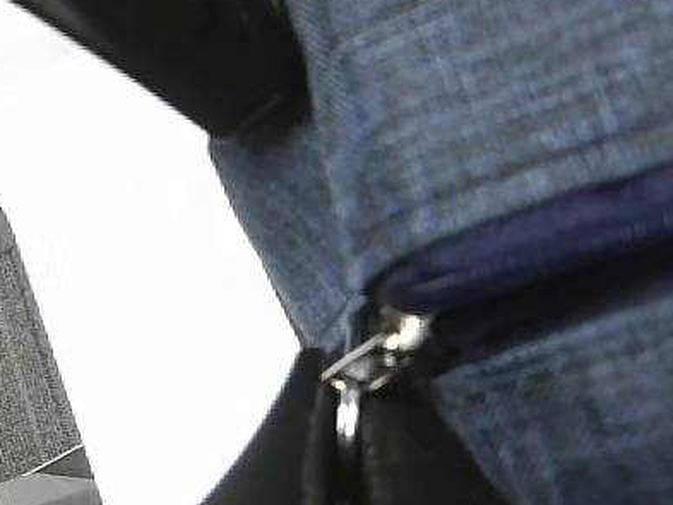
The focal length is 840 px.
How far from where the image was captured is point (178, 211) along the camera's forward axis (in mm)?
301

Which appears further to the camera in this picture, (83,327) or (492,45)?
(83,327)

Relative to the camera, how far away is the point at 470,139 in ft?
0.206

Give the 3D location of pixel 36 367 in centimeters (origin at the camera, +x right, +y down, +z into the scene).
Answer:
(-36.9, 14.1, 105.1)

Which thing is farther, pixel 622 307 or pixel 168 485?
pixel 168 485

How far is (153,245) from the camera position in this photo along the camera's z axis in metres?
0.299

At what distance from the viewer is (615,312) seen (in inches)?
2.50

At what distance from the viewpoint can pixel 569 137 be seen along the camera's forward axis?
0.196 feet

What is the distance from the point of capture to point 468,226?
0.063 metres

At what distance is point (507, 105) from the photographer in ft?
0.202

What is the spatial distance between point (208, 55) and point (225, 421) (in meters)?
0.199

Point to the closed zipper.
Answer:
[622,221]

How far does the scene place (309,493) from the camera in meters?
0.083

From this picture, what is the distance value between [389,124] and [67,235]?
0.264m

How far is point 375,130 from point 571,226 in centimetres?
1.7

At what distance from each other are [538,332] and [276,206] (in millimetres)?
51

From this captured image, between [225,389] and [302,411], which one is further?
[225,389]

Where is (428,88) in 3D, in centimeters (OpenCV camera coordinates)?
(0.7, -1.3, 6.4)
